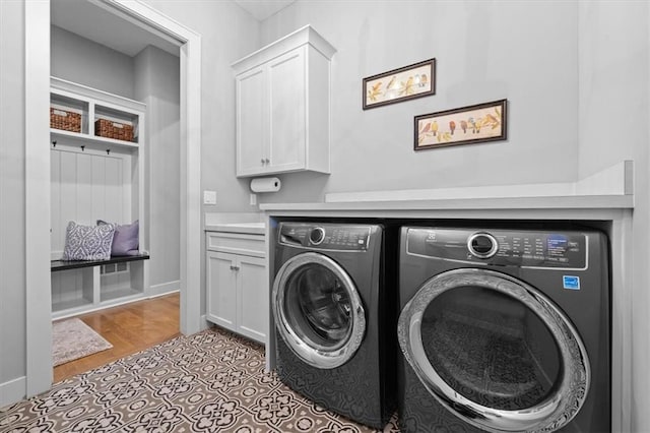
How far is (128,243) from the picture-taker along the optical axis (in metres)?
3.16

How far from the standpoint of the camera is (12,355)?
4.68ft

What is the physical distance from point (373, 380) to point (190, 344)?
1.47 m

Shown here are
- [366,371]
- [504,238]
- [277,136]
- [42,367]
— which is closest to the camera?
[504,238]

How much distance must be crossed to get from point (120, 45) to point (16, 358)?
11.0ft

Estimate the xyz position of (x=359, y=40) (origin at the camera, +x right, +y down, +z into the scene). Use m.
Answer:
(0.26, -1.35, 2.20)

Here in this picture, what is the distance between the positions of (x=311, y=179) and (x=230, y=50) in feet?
4.52

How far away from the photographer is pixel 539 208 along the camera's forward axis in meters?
0.89

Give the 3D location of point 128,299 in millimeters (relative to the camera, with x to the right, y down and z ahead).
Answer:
(-2127, 896, 3109)

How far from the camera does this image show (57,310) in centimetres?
266

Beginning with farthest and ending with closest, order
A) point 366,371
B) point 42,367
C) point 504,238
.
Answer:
point 42,367, point 366,371, point 504,238

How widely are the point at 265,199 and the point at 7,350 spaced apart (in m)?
1.86

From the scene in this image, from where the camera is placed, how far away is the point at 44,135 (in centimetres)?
151

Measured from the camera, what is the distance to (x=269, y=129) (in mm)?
2357

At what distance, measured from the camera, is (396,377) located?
1.27 metres

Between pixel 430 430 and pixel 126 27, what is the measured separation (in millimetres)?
4132

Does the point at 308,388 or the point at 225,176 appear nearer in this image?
the point at 308,388

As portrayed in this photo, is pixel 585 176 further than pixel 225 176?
No

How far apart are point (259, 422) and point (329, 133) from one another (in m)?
1.95

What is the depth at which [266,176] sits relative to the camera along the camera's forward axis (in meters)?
2.62

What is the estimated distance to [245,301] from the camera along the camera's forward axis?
1974 mm

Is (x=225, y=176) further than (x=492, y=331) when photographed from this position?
Yes

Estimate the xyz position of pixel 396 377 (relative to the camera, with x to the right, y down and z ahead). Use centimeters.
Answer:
(32, 71, 127)
